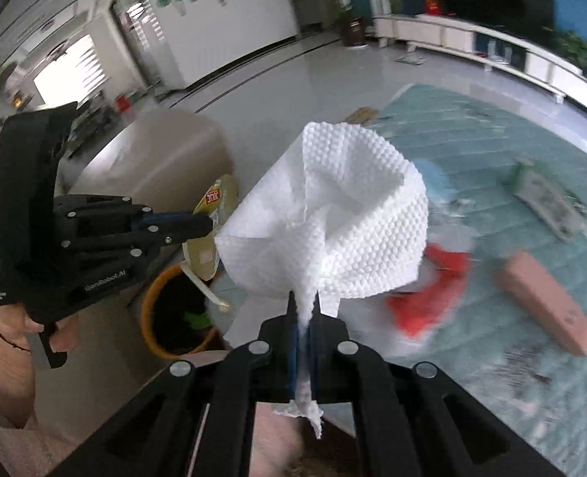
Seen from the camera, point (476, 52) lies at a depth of 140.2 centimeters.
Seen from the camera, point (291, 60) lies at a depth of 235.1 centimeters.
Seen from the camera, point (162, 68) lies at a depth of 261.1 centimeters.
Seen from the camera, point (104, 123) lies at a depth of 319.6 centimeters.
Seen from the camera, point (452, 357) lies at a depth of 18.3 centimeters.
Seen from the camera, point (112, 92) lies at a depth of 311.8 centimeters.
